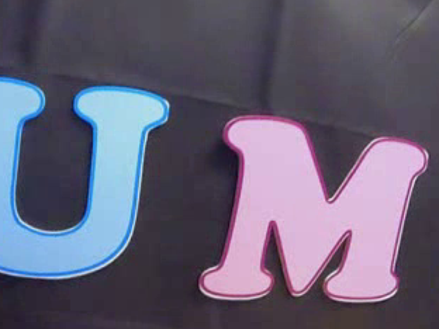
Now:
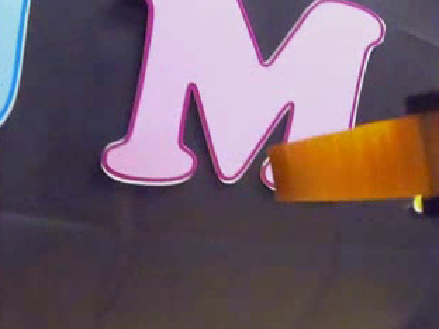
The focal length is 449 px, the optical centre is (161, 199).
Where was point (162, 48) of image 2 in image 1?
[250, 193]
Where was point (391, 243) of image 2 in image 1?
[430, 328]
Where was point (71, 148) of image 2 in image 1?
[172, 268]
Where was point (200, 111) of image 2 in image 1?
[278, 242]
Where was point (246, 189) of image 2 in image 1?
[311, 298]
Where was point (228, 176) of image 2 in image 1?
[297, 290]
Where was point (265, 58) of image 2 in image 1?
[330, 196]
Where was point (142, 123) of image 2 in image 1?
[233, 252]
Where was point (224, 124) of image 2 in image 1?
[296, 251]
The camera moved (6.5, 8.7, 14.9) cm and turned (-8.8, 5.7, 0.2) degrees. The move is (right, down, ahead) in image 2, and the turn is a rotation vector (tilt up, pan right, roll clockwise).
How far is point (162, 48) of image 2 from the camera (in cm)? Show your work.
Match in image 1: (250, 193)
Lens distortion: too large to triangulate
Depth by eye ≈ 51.5 cm
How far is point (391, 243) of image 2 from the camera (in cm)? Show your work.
Match in image 1: (430, 328)
Lens distortion: too large to triangulate
Depth by eye ≈ 68.5 cm
